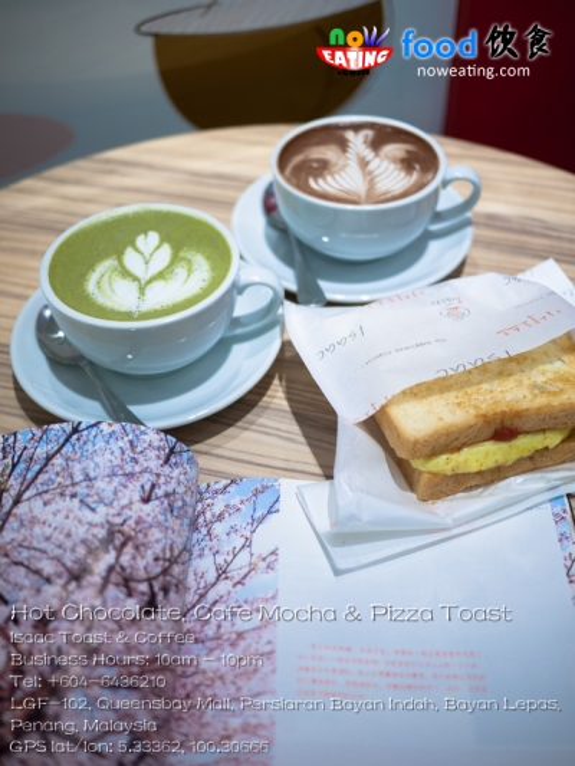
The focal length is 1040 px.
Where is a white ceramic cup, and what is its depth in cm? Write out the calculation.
Location: (173, 328)
Edges: (63, 331), (282, 296)
Span in pixels = √((282 − 63)² + (331 − 296)²) = 222 px
True span ≈ 12.2 cm
Depth = focal length × true span / span in pixels = 1040 × 12.2 / 222 = 57.2 cm
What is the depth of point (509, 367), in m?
0.579
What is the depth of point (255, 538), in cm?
53.7
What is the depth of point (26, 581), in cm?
47.6
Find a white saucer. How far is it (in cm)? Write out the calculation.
Location: (154, 391)
Edges: (19, 380), (272, 362)
Span in pixels = √((272 − 19)² + (380 − 362)²) = 254 px
True span ≈ 14.7 cm
Depth = focal length × true span / span in pixels = 1040 × 14.7 / 254 = 60.2 cm
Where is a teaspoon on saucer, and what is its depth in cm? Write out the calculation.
Location: (299, 262)
Edges: (266, 187), (316, 305)
Span in pixels = √((316 − 266)² + (305 − 187)²) = 128 px
True span ≈ 8.2 cm
Depth = focal length × true span / span in pixels = 1040 × 8.2 / 128 = 66.6 cm
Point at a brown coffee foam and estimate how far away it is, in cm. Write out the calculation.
Location: (358, 163)
Edges: (279, 161), (437, 164)
Span in pixels = √((437 − 279)² + (164 − 161)²) = 158 px
True span ≈ 10.5 cm
Depth = focal length × true span / span in pixels = 1040 × 10.5 / 158 = 69.1 cm
